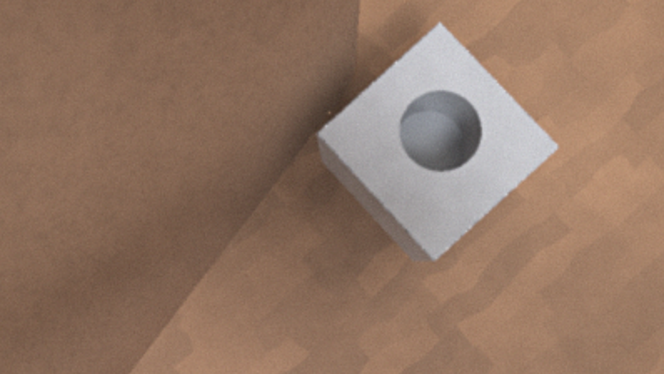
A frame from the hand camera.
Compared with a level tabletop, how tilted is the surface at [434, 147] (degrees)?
0°.
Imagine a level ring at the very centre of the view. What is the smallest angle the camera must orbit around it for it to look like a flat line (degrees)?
83°.
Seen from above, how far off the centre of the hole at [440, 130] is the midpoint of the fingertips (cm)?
8.3 centimeters.
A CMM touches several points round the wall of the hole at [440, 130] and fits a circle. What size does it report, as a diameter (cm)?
3.0 centimeters.
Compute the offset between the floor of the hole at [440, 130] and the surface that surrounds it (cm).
3.3 centimeters.
